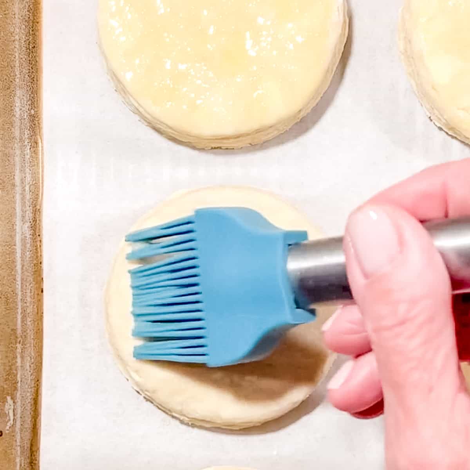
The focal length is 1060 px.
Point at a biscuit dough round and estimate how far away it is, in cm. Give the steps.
Location: (229, 382)
Endpoints: (182, 194), (244, 427)
Size in the image = √((244 − 182)² + (427 − 194)²) = 241 px
True size ≈ 6.7 cm
Distance from the camera = focal length × true size ÷ size in the image = 1060 × 6.7 ÷ 241 = 29.5 cm
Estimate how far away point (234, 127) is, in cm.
30.3
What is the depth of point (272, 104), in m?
0.30
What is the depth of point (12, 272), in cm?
30.4
